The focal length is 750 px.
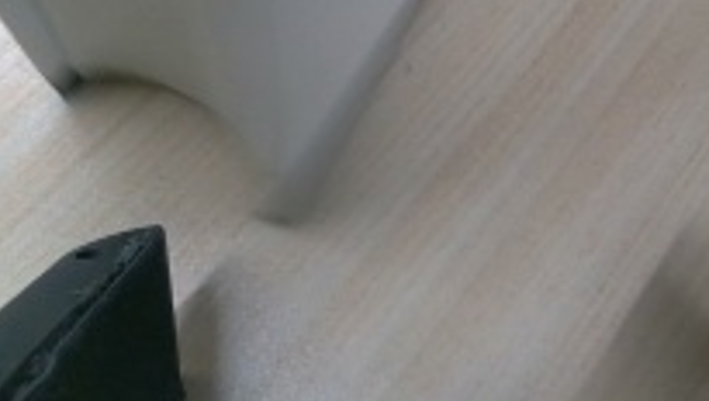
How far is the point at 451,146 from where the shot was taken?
0.118 meters

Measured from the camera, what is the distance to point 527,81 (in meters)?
0.123

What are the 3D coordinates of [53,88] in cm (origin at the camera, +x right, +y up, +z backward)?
(-4.9, 1.8, -12.7)

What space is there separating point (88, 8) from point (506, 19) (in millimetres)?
67

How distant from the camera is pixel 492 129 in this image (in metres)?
0.119

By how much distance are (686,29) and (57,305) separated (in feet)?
0.354

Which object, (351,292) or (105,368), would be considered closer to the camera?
(105,368)

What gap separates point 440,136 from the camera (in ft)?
0.391

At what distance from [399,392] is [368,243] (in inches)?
0.89

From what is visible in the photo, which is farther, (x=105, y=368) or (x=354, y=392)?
(x=354, y=392)

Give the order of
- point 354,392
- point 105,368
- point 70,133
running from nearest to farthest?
point 105,368
point 354,392
point 70,133

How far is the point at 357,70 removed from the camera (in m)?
0.125

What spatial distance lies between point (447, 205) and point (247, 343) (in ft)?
0.118

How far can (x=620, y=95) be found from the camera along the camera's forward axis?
0.121 m

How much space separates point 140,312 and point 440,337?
4.2cm

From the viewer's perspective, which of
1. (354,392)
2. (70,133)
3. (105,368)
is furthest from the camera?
(70,133)

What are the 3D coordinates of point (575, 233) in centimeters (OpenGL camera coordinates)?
(3.3, -0.5, -11.1)

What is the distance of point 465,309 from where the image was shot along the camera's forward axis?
106 mm

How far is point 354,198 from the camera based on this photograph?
11.5cm

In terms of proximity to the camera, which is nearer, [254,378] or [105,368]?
[105,368]

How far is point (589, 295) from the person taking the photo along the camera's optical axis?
0.106 m

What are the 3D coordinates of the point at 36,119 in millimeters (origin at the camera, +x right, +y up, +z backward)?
(-51, 13, -124)
